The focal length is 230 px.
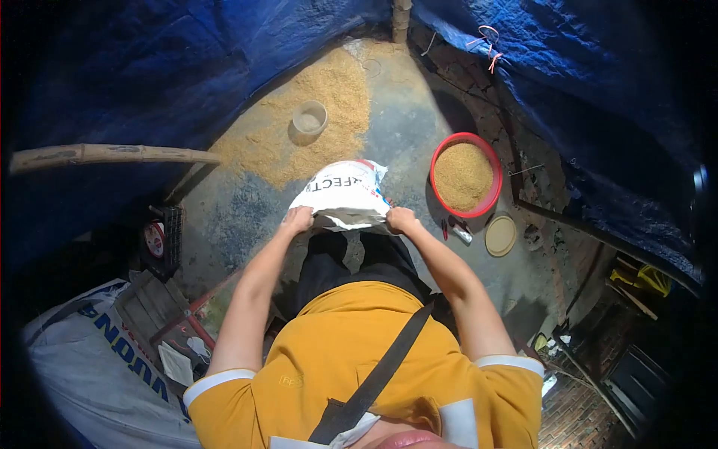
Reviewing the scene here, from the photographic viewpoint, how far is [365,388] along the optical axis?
0.598 ft

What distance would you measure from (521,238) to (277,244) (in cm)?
158.6

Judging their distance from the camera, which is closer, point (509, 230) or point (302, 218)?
point (302, 218)

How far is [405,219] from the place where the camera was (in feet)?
1.699

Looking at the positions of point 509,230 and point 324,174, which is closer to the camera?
point 324,174

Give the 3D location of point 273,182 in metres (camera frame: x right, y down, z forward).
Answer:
(-0.454, -0.223, 1.193)

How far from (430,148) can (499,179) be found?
1.462ft

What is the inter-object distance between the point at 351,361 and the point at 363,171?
2.752 ft

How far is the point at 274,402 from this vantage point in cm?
16.2

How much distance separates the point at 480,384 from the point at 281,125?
4.344 ft

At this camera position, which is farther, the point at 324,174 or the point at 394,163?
the point at 394,163

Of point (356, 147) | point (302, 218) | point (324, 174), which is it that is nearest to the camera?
point (302, 218)

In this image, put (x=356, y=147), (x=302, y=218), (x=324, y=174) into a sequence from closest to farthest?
1. (x=302, y=218)
2. (x=324, y=174)
3. (x=356, y=147)

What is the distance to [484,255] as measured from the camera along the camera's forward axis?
4.397 ft

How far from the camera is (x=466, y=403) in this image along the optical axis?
0.410 feet

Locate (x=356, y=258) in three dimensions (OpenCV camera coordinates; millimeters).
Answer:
(-4, 196, 1281)

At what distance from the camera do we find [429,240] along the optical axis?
0.437m

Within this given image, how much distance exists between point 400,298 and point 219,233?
4.279 feet

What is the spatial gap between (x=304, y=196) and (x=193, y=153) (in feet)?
2.173

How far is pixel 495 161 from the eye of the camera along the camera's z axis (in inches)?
43.35

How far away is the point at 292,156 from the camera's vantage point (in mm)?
1179

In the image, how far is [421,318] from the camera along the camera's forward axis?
29.5 centimetres

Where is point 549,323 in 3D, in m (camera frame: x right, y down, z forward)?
(1.836, 0.956, 1.448)
